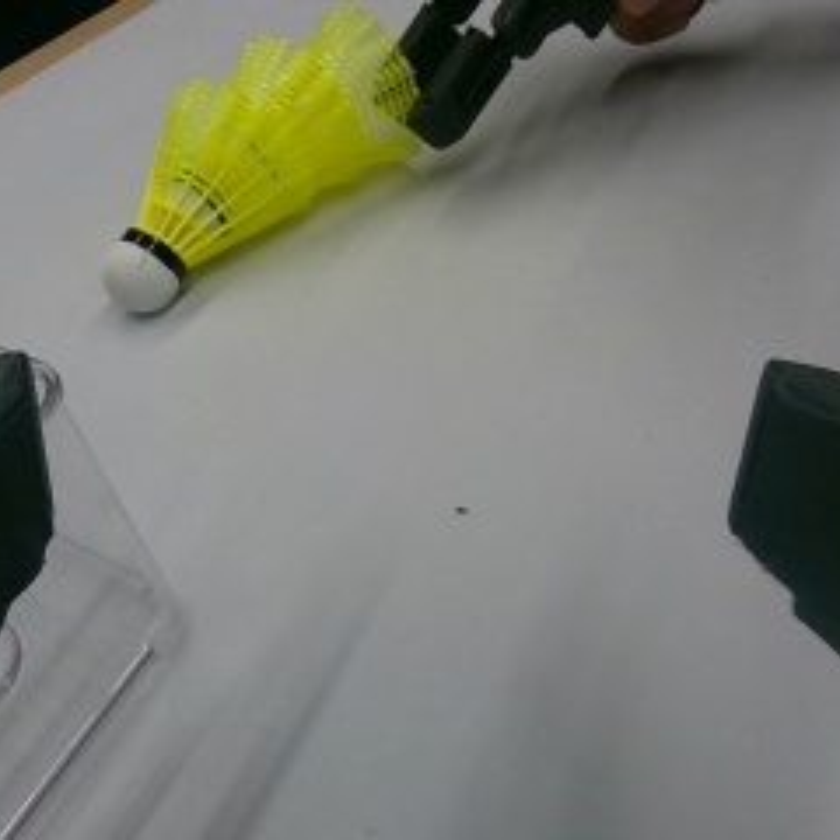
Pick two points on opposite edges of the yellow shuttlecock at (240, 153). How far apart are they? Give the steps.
Physical span ≈ 11.7 cm
Edges: (136, 218), (402, 55)
Apparent span = √((402 − 136)² + (218 − 55)²) = 312 px
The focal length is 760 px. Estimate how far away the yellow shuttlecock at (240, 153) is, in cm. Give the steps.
Distance = focal length × physical span ÷ apparent span = 760 × 11.7 ÷ 312 = 28.5 cm
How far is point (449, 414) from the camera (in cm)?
22.1
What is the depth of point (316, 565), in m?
0.193
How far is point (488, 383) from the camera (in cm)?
22.7
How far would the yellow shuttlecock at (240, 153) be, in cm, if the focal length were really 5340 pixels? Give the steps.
Distance = focal length × physical span ÷ apparent span = 5340 × 11.7 ÷ 312 = 200.2 cm
